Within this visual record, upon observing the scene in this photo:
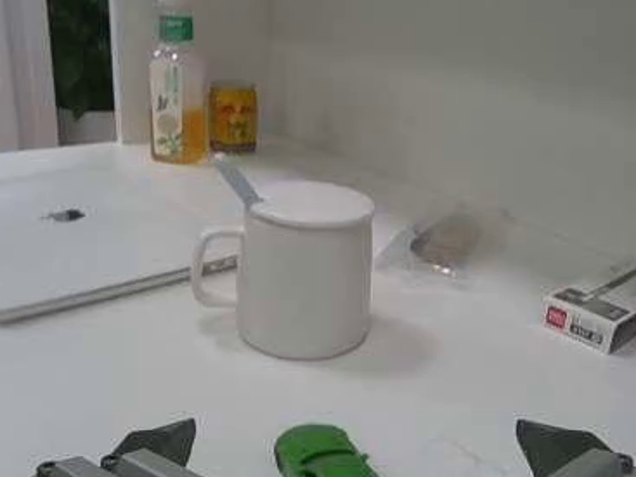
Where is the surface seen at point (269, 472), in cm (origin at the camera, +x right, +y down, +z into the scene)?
(-2.4, 11.7, 33.4)

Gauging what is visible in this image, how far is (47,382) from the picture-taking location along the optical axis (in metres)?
0.396

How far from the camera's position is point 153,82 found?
2.723 feet

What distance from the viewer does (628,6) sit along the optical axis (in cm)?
60.1

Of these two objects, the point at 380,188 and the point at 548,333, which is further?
the point at 380,188

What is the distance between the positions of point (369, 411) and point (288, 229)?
0.389 feet

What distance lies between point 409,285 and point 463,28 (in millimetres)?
334

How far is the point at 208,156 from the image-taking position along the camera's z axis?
0.902m

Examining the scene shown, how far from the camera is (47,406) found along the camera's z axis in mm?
374

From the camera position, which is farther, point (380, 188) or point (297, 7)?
point (297, 7)

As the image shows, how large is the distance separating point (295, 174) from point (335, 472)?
58.0cm

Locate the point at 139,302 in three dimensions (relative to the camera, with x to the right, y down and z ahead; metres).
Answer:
(-0.131, 0.048, 0.499)

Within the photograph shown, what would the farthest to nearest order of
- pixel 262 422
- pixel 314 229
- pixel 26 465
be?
1. pixel 314 229
2. pixel 262 422
3. pixel 26 465

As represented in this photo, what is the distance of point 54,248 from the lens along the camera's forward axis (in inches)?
21.87

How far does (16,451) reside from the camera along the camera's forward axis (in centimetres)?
33.6

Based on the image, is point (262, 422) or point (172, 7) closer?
point (262, 422)

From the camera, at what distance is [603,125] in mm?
637

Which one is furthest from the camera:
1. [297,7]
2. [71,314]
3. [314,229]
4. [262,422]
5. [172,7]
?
[297,7]

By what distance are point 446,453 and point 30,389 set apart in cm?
23.9

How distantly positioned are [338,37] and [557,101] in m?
0.344

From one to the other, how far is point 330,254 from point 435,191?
0.424 metres

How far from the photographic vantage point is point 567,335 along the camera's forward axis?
0.491m

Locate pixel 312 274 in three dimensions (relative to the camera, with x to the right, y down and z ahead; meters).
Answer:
(-0.003, 0.023, 0.421)
